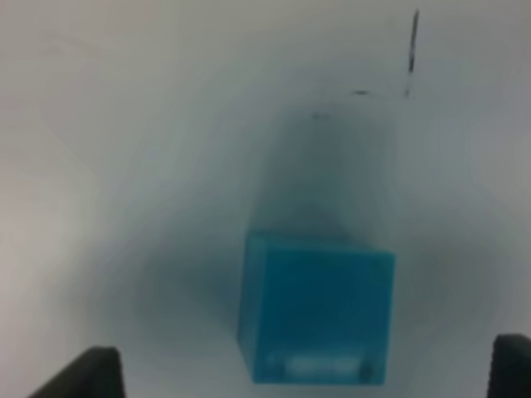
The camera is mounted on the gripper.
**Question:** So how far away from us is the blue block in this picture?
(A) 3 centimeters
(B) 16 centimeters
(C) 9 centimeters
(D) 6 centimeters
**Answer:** B

